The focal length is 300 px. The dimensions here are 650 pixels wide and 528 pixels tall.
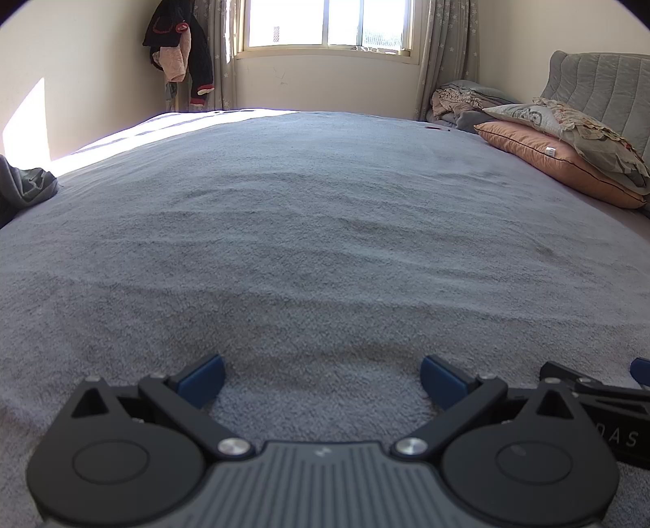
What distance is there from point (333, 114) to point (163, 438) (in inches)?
54.09

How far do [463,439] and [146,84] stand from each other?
2.643 metres

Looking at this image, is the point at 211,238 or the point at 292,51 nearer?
the point at 211,238

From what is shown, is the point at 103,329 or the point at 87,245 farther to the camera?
the point at 87,245

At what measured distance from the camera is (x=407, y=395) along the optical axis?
0.131 metres

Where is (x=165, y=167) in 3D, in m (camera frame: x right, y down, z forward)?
(-0.262, -0.196, 0.429)

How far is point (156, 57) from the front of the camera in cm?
152.9

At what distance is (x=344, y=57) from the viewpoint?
1885 mm

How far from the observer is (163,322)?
16.0cm

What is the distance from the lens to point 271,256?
220 mm

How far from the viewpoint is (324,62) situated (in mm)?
1920

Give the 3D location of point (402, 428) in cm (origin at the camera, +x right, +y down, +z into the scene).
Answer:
(3.4, 6.1, 11.7)

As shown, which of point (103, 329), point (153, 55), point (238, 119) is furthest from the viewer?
point (153, 55)

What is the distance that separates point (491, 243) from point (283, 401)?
0.242 metres

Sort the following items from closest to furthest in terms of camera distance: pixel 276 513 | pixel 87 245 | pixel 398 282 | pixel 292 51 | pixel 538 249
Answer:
pixel 276 513 → pixel 398 282 → pixel 87 245 → pixel 538 249 → pixel 292 51

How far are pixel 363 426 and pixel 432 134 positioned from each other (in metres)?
1.074

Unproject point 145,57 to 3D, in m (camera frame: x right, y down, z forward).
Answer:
(-1.346, -1.732, 1.503)

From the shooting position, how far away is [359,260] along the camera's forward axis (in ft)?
0.728

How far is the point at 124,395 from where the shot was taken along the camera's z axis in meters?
0.076

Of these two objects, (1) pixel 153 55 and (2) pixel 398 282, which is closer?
(2) pixel 398 282

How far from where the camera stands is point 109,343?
5.55 inches

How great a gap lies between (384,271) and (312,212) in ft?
0.352

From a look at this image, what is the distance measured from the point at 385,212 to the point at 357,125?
74.9 cm
